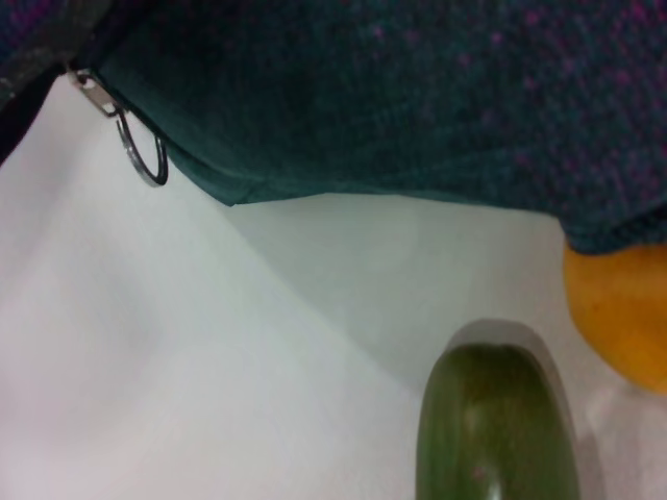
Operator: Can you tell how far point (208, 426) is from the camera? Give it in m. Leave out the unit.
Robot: 0.233
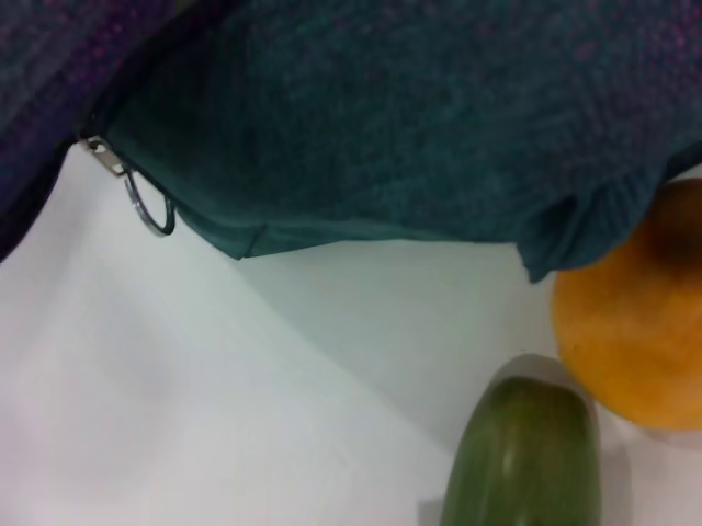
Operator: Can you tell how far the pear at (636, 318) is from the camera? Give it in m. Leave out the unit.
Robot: 0.172
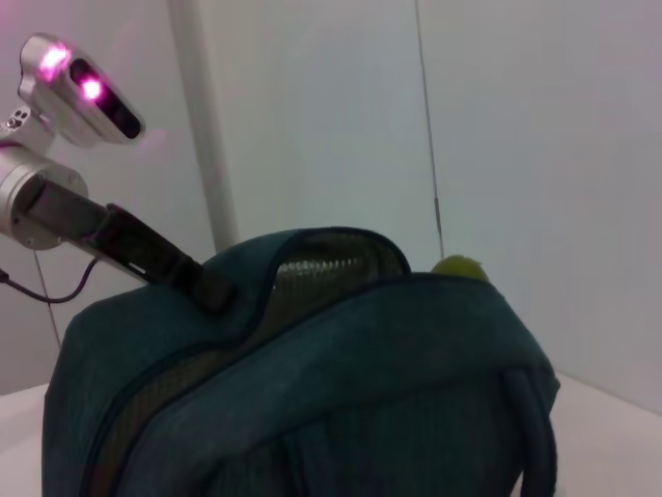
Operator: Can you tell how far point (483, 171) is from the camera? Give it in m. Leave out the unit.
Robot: 0.548
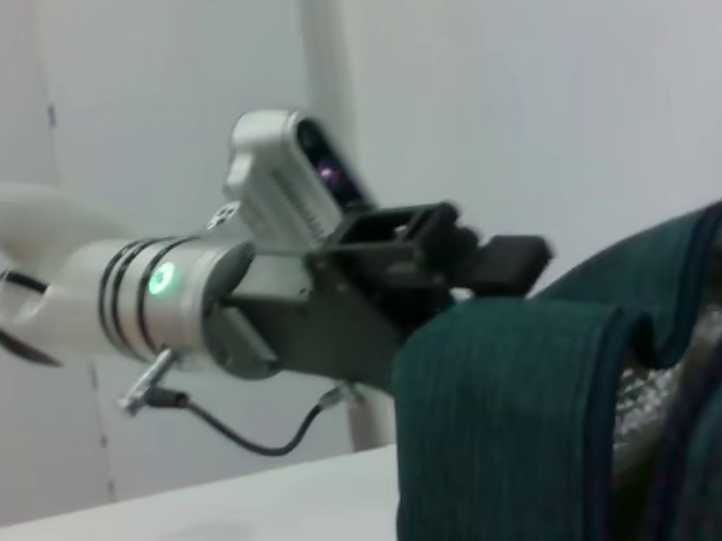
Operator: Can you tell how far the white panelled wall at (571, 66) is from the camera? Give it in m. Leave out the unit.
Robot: 0.871
